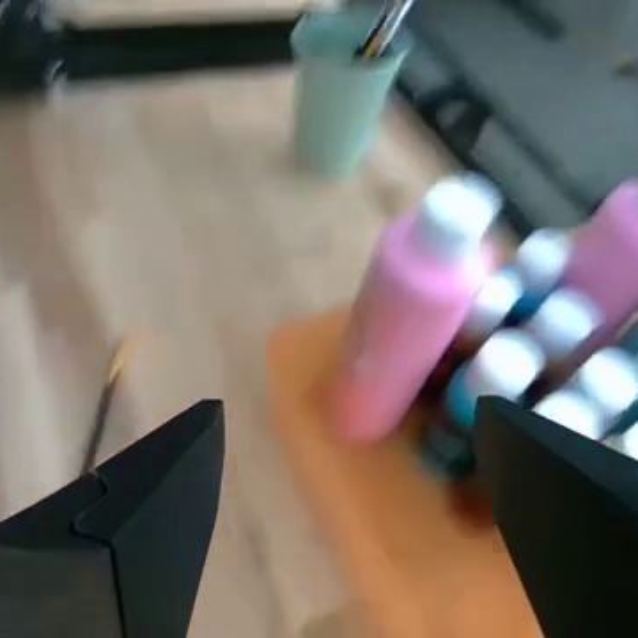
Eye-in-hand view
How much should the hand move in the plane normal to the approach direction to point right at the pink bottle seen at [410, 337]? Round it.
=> right: 3 cm, down: 4 cm
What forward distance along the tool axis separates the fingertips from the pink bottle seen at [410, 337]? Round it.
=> approximately 14 cm
